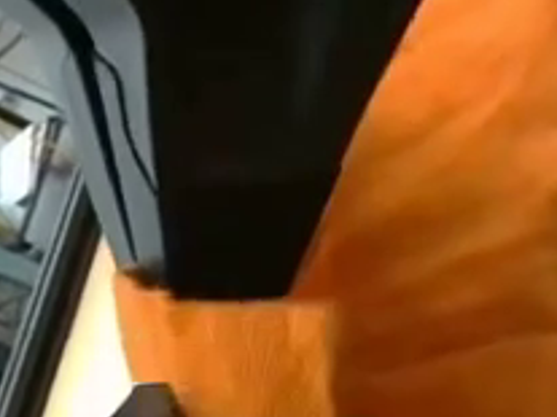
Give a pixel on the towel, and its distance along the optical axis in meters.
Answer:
(238,412), 0.096 meters

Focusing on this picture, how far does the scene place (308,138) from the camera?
120 mm

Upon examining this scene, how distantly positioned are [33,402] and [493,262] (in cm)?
27.5

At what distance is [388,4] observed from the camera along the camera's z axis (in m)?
0.12

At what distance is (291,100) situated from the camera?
0.12m

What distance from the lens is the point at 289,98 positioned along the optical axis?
0.12 metres

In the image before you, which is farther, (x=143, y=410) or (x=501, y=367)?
(x=501, y=367)

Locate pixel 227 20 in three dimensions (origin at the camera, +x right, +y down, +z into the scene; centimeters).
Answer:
(-0.7, -2.3, 11.0)

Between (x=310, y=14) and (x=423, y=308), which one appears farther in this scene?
(x=423, y=308)

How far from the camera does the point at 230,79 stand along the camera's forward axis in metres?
0.11

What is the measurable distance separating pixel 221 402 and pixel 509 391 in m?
0.12

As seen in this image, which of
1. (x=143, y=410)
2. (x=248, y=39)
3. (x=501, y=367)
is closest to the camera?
(x=143, y=410)

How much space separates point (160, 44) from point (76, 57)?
1.2cm

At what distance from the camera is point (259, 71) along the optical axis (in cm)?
11.4

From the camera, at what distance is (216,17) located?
10.9cm

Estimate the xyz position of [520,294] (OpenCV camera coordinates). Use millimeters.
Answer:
(56, 20, 212)

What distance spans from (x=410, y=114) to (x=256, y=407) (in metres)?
0.19

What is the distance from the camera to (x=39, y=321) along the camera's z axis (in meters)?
0.43
